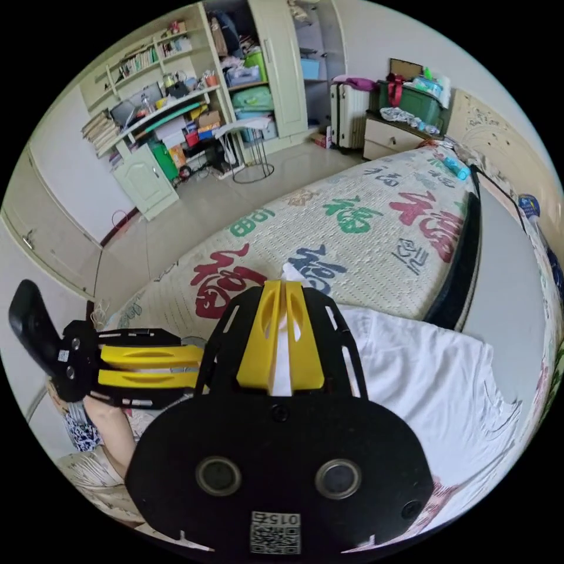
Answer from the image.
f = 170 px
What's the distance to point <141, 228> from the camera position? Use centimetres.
162.5 centimetres
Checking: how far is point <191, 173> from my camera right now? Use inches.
75.7 inches
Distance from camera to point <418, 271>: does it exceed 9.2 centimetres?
Yes
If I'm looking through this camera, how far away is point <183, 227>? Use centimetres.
140.2 centimetres
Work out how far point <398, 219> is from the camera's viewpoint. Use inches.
11.6 inches
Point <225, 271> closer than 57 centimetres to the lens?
Yes
